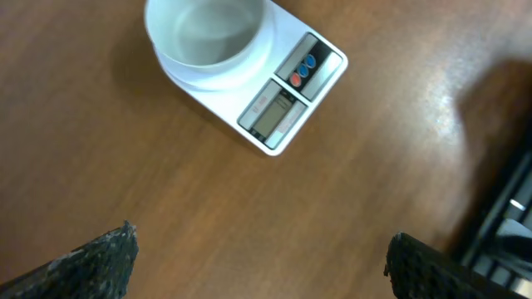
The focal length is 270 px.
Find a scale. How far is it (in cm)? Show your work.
Pixel: (287, 75)
Opposite edges: (217, 115), (294, 17)
Size in the image = sqrt((294 - 217)**2 + (115 - 17)**2) = 125 px
True size ~ 15.2 cm
Depth = focal length * true size / size in the image = 270 * 15.2 / 125 = 32.8 cm
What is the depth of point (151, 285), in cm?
31.4
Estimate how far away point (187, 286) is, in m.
0.312
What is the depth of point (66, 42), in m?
0.364
